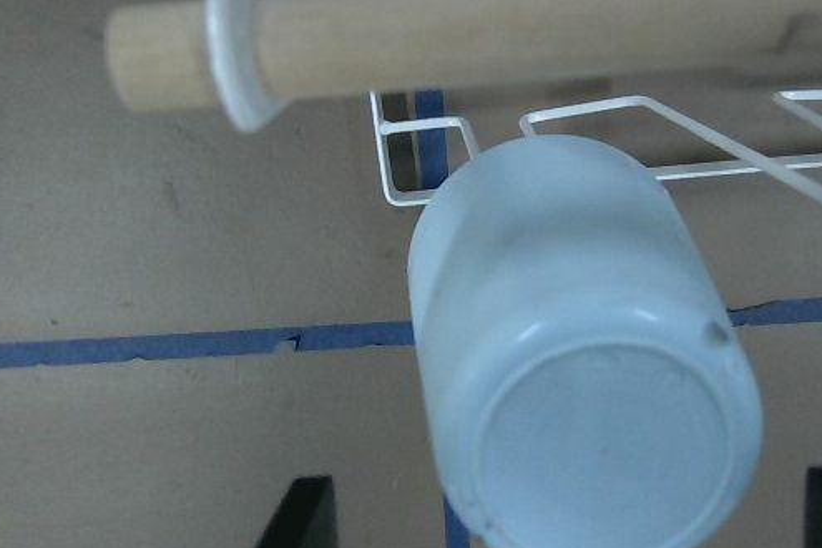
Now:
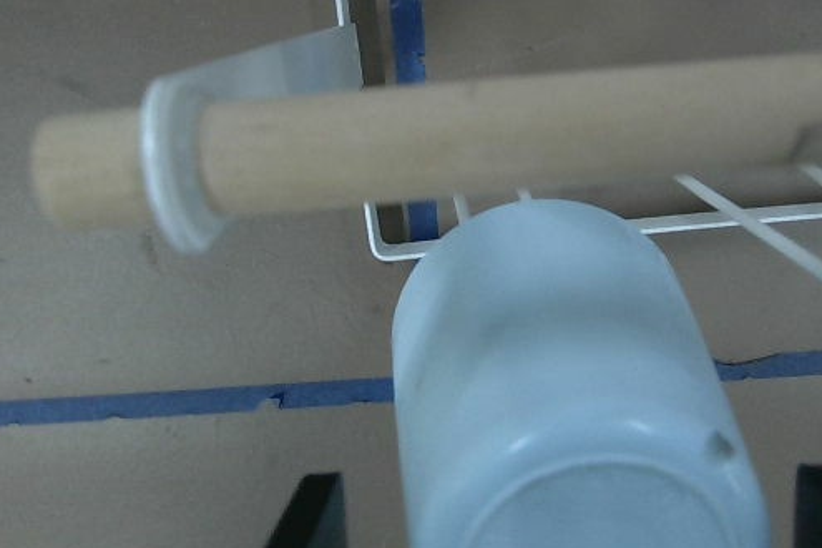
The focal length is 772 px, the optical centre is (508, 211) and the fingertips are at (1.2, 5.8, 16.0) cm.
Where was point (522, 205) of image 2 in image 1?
[528, 139]
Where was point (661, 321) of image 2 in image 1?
[662, 232]
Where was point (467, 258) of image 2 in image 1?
[481, 181]
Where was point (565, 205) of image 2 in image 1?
[570, 139]
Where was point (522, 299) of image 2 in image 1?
[533, 213]
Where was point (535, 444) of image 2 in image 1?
[547, 329]
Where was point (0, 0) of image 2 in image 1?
out of view
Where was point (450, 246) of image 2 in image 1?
[464, 175]
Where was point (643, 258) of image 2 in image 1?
[645, 183]
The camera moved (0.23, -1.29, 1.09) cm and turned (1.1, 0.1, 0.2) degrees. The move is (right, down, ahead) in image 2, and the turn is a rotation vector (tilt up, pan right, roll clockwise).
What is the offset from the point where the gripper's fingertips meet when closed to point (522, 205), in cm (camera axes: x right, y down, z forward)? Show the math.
Same point in image 1: (528, 139)
Lens distortion: small
With the camera's turn undone = (528, 139) rotated by (-1.1, -0.1, -0.2) degrees = (526, 154)
Shift in y = 154 - 205 = -51 px
Pixels from centre = 154 - 211 = -57 px
Depth = (focal length · move down - pixels from centre · move ahead) / shift = (772 · (-1.29) - (-57) · 1.09) / (-51) = (-995.88 - (-62.13)) / (-51) = -933.75 / (-51) = 18.3 cm
Right of the camera = (x - centre x) · depth / focal length = (522 - 508) · 18.3 / 772 = 0.3 cm
Down from the camera = (y - centre y) · depth / focal length = (205 - 211) · 18.3 / 772 = -0.1 cm
From the fingertips = (right, down, depth) - fingertips = (0.3, -0.1, 18.3) - (1.2, 5.8, 16.0) = (-0.9, -5.9, 2.3) cm
Would the fingertips close on that exact spot? no
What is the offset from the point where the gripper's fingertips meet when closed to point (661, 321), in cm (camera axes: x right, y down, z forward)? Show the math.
Same point in image 1: (662, 232)
Lens distortion: small
With the camera's turn undone = (662, 232) rotated by (-1.1, -0.1, -0.2) degrees = (661, 246)
Shift in y = 246 - 321 = -75 px
Pixels from centre = 246 - 211 = 35 px
Depth = (focal length · move down - pixels from centre · move ahead) / shift = (772 · (-1.29) - 35 · 1.09) / (-75) = (-995.88 - 38.15) / (-75) = -1034.03 / (-75) = 13.8 cm
Right of the camera = (x - centre x) · depth / focal length = (661 - 508) · 13.8 / 772 = 2.7 cm
Down from the camera = (y - centre y) · depth / focal length = (321 - 211) · 13.8 / 772 = 2.0 cm
From the fingertips = (right, down, depth) - fingertips = (2.7, 2.0, 13.8) - (1.2, 5.8, 16.0) = (1.5, -3.8, -2.2) cm
Would the fingertips close on that exact spot? no
